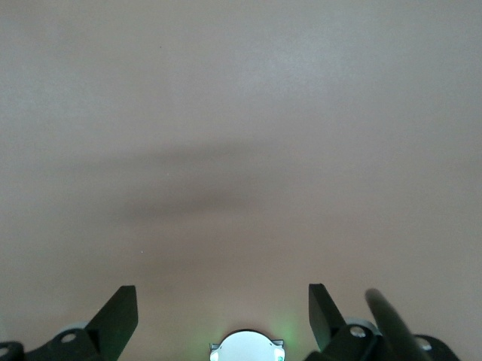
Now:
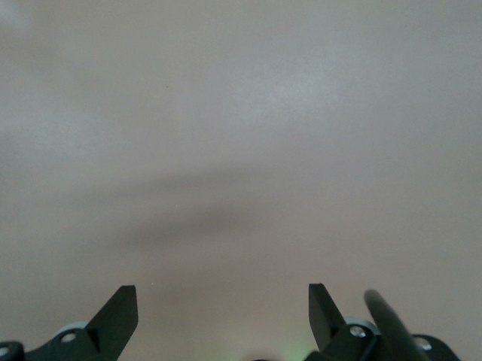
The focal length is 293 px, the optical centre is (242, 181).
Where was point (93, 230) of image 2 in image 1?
[82, 196]
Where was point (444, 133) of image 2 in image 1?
[450, 111]
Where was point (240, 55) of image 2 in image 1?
[240, 15]
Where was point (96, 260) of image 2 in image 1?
[85, 227]
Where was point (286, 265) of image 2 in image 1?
[277, 239]
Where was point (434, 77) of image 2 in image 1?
[445, 49]
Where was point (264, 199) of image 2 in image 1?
[258, 172]
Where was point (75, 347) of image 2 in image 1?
on the gripper
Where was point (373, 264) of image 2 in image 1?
[365, 242]
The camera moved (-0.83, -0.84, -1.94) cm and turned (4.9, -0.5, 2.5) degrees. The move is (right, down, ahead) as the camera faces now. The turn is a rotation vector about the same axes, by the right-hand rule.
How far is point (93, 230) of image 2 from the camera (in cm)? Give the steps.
Same point in image 1: (82, 196)
Lens distortion: small
With the camera's turn undone = (82, 196) rotated by (-4.9, 0.5, -2.5) degrees = (85, 228)
Parallax in x = 85 - 93 = -8 px, too small to triangulate
Depth ~ 66.4 cm
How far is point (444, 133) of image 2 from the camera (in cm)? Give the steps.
Same point in image 1: (450, 111)
Lens distortion: small
With the camera's turn undone = (450, 111) rotated by (-4.9, 0.5, -2.5) degrees = (447, 128)
Parallax in y = 128 - 133 = -5 px, too small to triangulate
Depth ~ 59.5 cm
